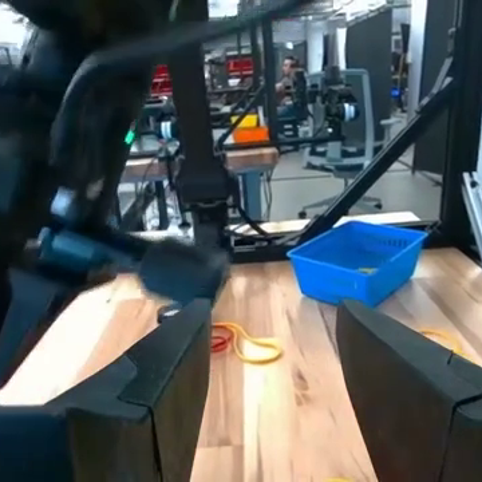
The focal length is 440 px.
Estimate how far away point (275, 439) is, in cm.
33.0
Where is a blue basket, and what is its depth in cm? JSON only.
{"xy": [363, 259], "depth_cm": 60.6}
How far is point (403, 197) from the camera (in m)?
3.527
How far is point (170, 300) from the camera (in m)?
0.172
